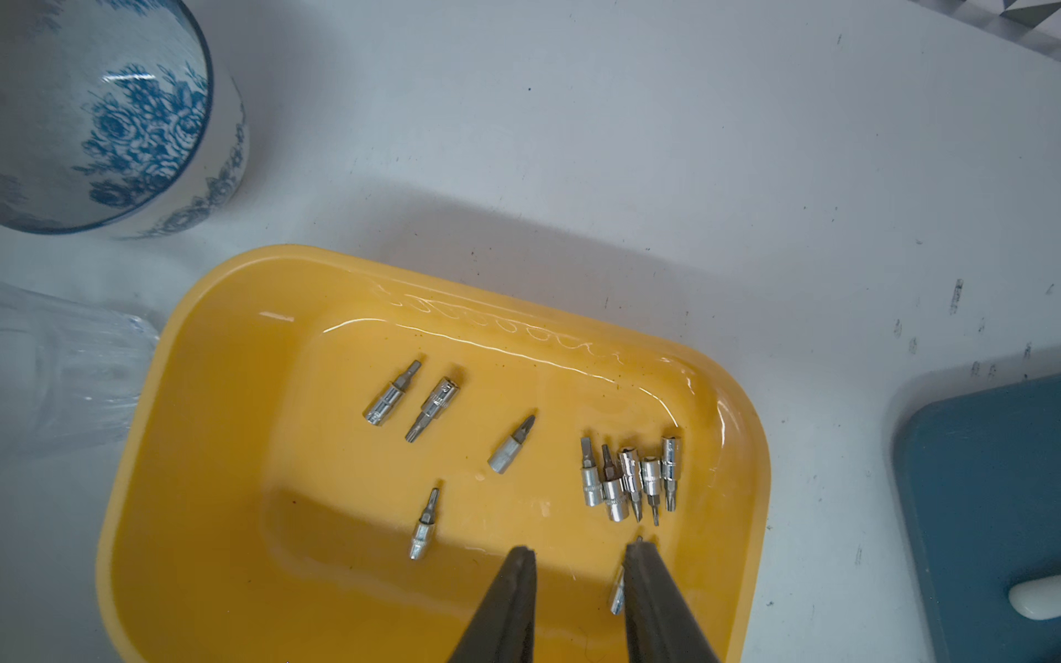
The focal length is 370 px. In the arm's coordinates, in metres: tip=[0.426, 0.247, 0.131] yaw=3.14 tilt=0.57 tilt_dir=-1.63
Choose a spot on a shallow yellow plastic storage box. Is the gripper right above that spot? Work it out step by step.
Shallow yellow plastic storage box: pixel (267, 500)
Spot straight below the gripper: (546, 462)
Gap right in the image ≈ -0.152 m
Gap up in the image ≈ -0.018 m
Image right, in the arm's axes = (cos(yaw), sin(yaw)) = (cos(3.14), sin(3.14)) = (-1.000, 0.002)
Image up, in the arm's axes = (-sin(yaw), cos(yaw)) = (-0.002, -1.000)
Move = gap right × image right + gap up × image up = -0.152 × (-1.000, 0.002) + (-0.018) × (-0.002, -1.000) = (0.152, 0.018) m
Target = tip + move = (0.426, 0.247) + (0.152, 0.018) = (0.578, 0.265) m
Length of the move = √(0.152² + 0.018²) = 0.153 m
Lined up (within 0.02 m)? 0.153 ≥ 0.02, so no
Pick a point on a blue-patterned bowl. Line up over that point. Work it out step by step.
Blue-patterned bowl: pixel (123, 120)
Spot straight below the gripper: (546, 462)
Gap right in the image ≈ -0.226 m
Gap up in the image ≈ 0.170 m
Image right, in the arm's axes = (cos(yaw), sin(yaw)) = (cos(3.14), sin(3.14)) = (-1.000, 0.002)
Image up, in the arm's axes = (-sin(yaw), cos(yaw)) = (-0.002, -1.000)
Move = gap right × image right + gap up × image up = -0.226 × (-1.000, 0.002) + 0.170 × (-0.002, -1.000) = (0.226, -0.170) m
Target = tip + move = (0.426, 0.247) + (0.226, -0.170) = (0.652, 0.077) m
Length of the move = √(0.226² + (-0.170)²) = 0.283 m
Lined up before the move (within 0.02 m)? 0.283 ≥ 0.02, so no
